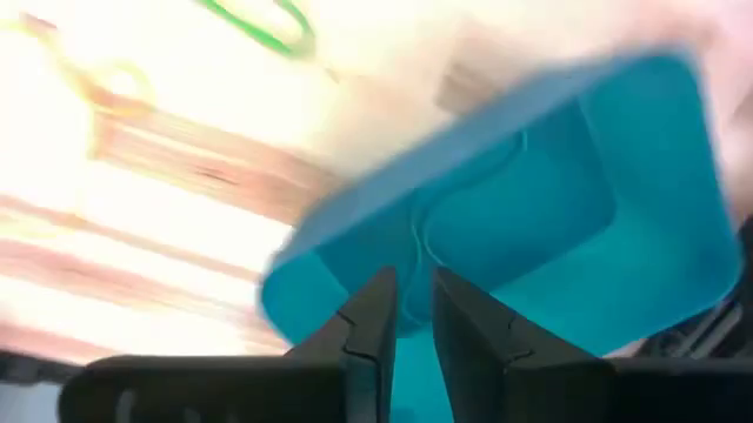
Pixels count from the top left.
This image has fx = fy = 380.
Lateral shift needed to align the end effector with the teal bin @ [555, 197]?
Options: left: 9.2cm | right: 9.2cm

right: 9.2cm

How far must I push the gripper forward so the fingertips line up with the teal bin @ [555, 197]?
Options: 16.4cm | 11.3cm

11.3cm

